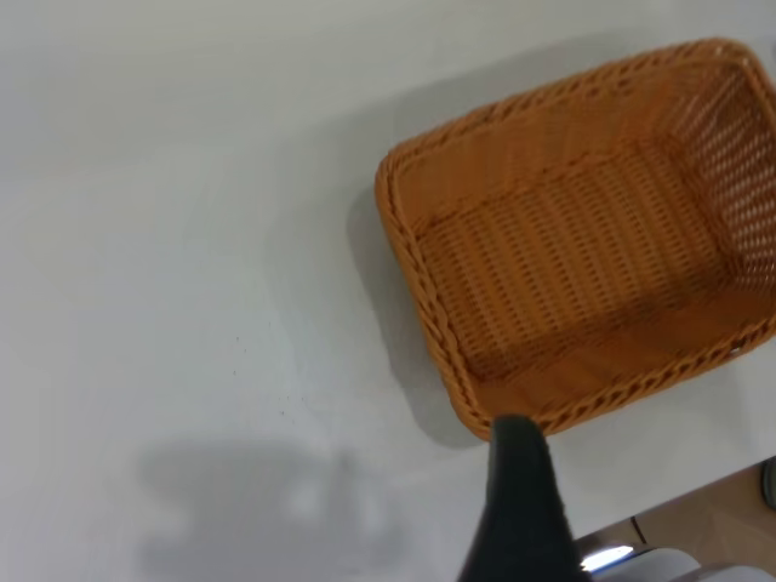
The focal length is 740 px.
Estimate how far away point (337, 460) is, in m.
0.508
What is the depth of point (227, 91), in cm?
54.7
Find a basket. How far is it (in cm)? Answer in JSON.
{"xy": [570, 243], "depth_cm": 55.7}
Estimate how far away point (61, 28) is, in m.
0.534
